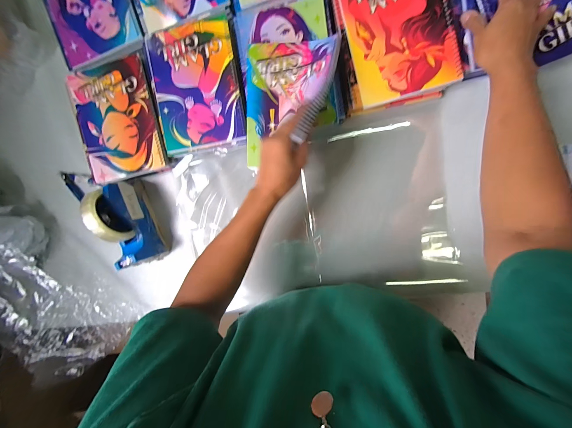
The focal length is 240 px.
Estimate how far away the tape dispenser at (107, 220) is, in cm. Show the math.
Edges: (72, 172), (119, 270)
Physical size: about 19.7 cm
Size in pixels = sqrt((119 - 72)^2 + (270 - 172)^2) = 109 px
Depth = focal length * physical size / size in pixels = 240 * 19.7 / 109 = 43.4 cm
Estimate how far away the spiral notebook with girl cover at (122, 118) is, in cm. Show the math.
Edges: (103, 64), (131, 178)
Physical size: about 21.2 cm
Size in pixels = sqrt((131 - 103)^2 + (178 - 64)^2) = 117 px
Depth = focal length * physical size / size in pixels = 240 * 21.2 / 117 = 43.5 cm
